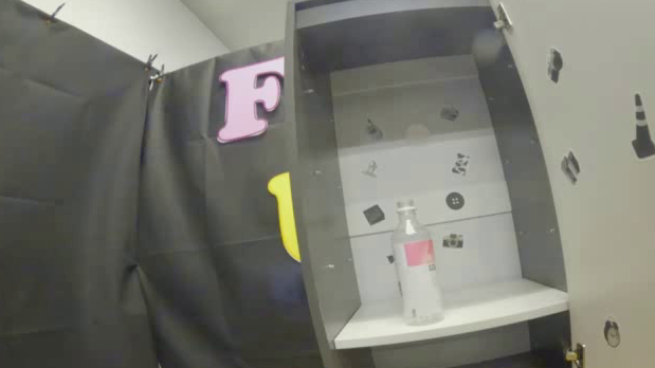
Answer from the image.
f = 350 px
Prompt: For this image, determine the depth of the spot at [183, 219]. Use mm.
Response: 1137

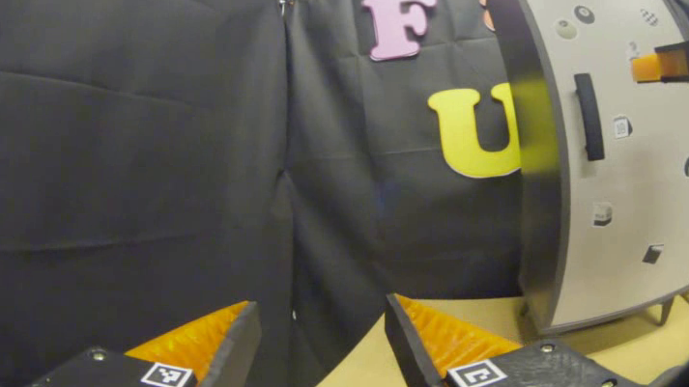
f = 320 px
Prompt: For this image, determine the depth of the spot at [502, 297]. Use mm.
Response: 959

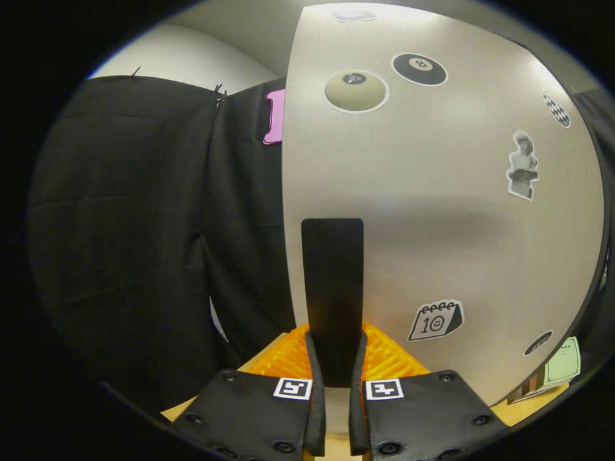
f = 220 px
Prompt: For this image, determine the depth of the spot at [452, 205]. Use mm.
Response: 110

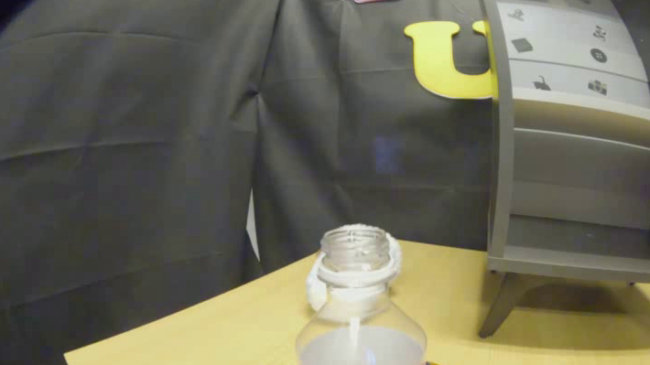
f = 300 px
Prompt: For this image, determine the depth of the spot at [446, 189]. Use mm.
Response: 739

